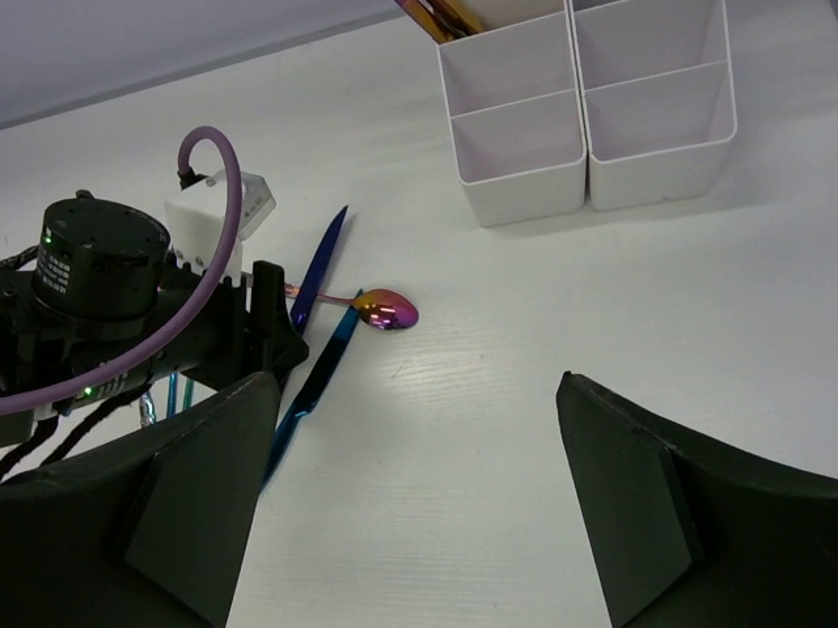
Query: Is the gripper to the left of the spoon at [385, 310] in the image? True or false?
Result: False.
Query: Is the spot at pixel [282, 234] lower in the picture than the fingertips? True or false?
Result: False.
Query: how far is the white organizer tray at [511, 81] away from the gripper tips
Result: Roughly 13.5 in.
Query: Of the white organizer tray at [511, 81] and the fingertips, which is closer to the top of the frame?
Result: The white organizer tray at [511, 81].
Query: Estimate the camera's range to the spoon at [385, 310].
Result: Roughly 17.1 in.
